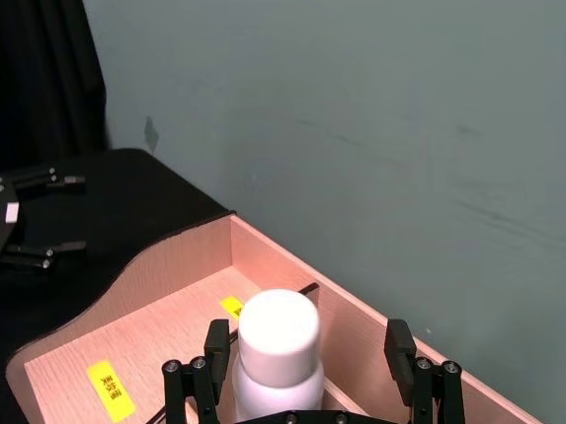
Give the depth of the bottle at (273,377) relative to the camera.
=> 158 mm
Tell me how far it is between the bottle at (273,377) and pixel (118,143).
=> 915 mm
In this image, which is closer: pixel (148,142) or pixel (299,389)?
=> pixel (299,389)
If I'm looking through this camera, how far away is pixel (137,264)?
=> 295 mm
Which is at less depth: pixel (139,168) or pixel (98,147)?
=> pixel (139,168)
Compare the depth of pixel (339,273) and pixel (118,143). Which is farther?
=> pixel (118,143)
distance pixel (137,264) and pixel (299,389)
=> 178 mm
